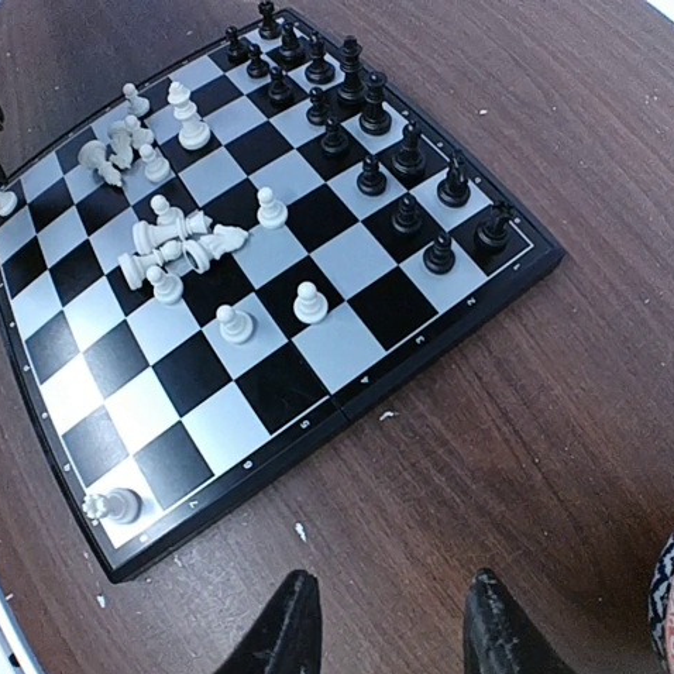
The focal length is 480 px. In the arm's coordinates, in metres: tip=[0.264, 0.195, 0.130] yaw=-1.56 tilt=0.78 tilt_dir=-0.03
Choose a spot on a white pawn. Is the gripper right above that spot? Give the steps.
White pawn: at (312, 306)
Where the gripper would land: (383, 548)
Gap right in the picture: about -0.031 m
Gap up in the picture: about 0.107 m
Picture right, in the arm's axes = (cos(yaw), sin(yaw)) = (cos(-1.56), sin(-1.56)) = (0.011, -1.000)
Picture up, in the arm's axes = (-sin(yaw), cos(yaw)) = (1.000, 0.011)
Move = gap right * picture right + gap up * picture up = -0.031 * (0.011, -1.000) + 0.107 * (1.000, 0.011) = (0.107, 0.032) m
Goal = tip + move = (0.264, 0.195) + (0.107, 0.032) = (0.371, 0.227) m
Distance to move = sqrt(0.107^2 + 0.032^2) = 0.112 m
Lined up (within 0.02 m)? 0.112 >= 0.02, so no
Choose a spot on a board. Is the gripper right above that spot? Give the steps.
Board: at (145, 405)
Where the gripper would land: (383, 548)
Gap right in the picture: about -0.112 m
Gap up in the picture: about 0.062 m
Picture right, in the arm's axes = (cos(yaw), sin(yaw)) = (cos(-1.56), sin(-1.56)) = (0.011, -1.000)
Picture up, in the arm's axes = (-sin(yaw), cos(yaw)) = (1.000, 0.011)
Move = gap right * picture right + gap up * picture up = -0.112 * (0.011, -1.000) + 0.062 * (1.000, 0.011) = (0.061, 0.113) m
Goal = tip + move = (0.264, 0.195) + (0.061, 0.113) = (0.325, 0.308) m
Distance to move = sqrt(0.061^2 + 0.113^2) = 0.128 m
Lined up (within 0.02 m)? 0.128 >= 0.02, so no
